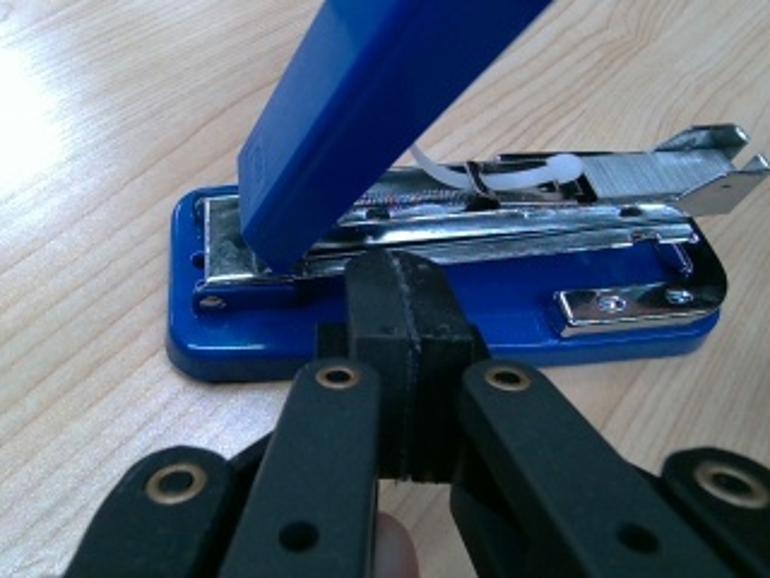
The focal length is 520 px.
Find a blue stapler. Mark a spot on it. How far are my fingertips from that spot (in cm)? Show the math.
Where the fingertips would meet: at (381, 324), depth ≈ 11.4 cm
Blue stapler: at (504, 307), depth ≈ 12.1 cm
Ahead = object depth - fingertip depth = 12.1 - 11.4 = 0.7 cm
Right of the fingertips ≈ 2.9 cm
Down from the fingertips ≈ -0.3 cm
Distance = √(ahead² + right² + down²) = √(0.7² + 2.9² + (-0.3)²) = 3.0 cm
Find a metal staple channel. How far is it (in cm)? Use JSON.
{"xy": [552, 198], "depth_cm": 11.5}
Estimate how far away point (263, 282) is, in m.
0.108
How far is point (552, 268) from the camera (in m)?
0.126
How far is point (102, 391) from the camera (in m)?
0.110
